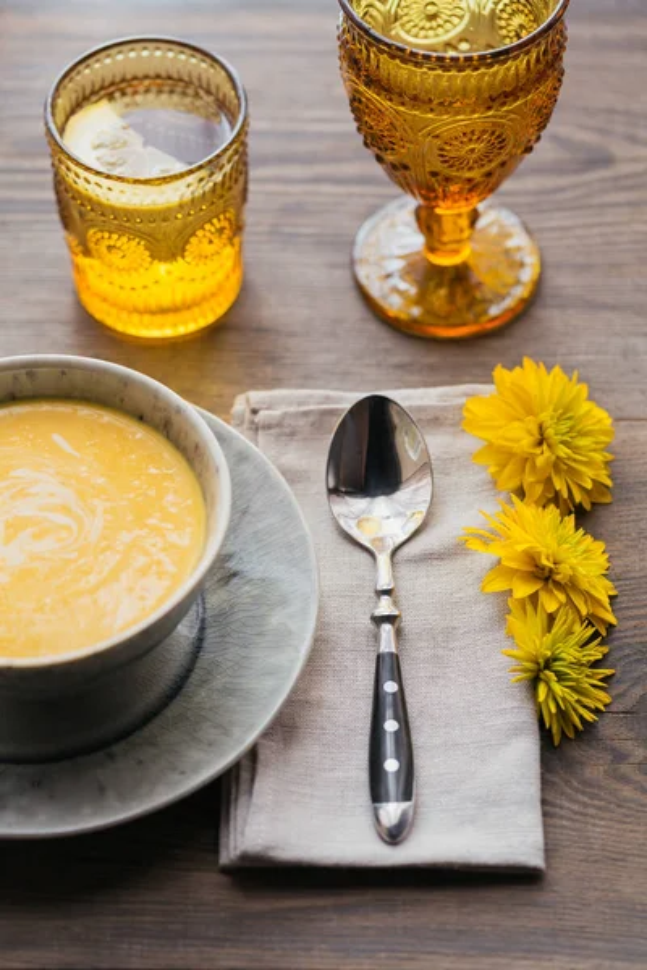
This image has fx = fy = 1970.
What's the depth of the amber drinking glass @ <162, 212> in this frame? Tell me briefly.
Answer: 837 millimeters.
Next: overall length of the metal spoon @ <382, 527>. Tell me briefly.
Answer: Looks like 183 millimeters.
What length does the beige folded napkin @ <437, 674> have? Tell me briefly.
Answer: About 180 millimeters.
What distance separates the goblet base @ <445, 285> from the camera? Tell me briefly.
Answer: Its depth is about 901 millimeters.
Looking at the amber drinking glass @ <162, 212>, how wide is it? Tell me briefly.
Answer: About 84 millimeters.
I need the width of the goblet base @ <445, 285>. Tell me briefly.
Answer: I'd say 85 millimeters.
